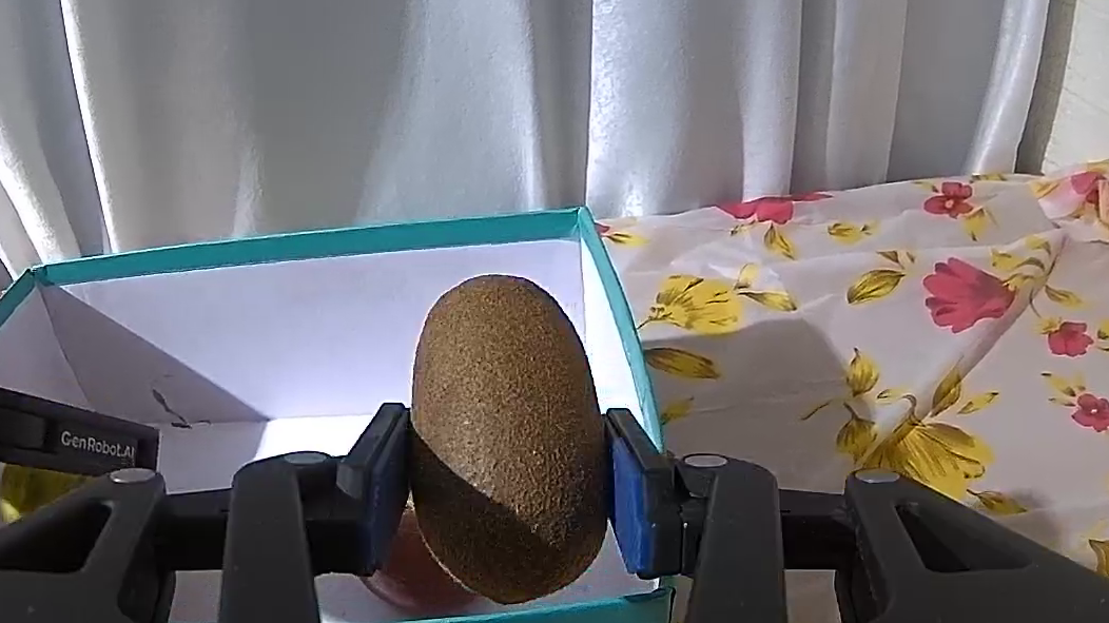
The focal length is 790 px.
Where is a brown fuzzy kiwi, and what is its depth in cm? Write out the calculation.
Position in the image: (511, 451)
Edge pixels: (416, 438), (605, 441)
Apparent span = √((605 - 416)² + (441 - 438)²) = 189 px
Physical span ≈ 2.9 cm
Depth = focal length × physical span / apparent span = 790 × 2.9 / 189 = 12.1 cm
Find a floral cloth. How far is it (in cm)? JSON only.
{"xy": [1050, 352], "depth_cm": 37.0}
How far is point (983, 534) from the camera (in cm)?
6.9
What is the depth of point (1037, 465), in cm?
30.3
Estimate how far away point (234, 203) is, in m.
0.527
